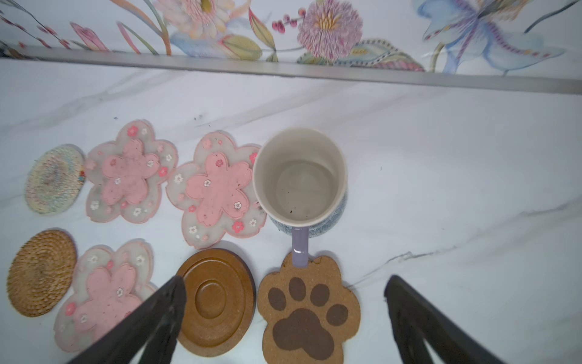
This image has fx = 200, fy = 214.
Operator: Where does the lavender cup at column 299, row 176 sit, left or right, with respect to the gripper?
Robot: right
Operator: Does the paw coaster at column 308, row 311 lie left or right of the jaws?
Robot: right
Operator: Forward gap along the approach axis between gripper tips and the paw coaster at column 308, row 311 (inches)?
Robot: roughly 3 inches
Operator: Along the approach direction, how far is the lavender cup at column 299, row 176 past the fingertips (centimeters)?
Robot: roughly 18 centimeters
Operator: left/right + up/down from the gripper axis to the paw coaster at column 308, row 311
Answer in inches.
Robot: right 1 inch and down 6 inches
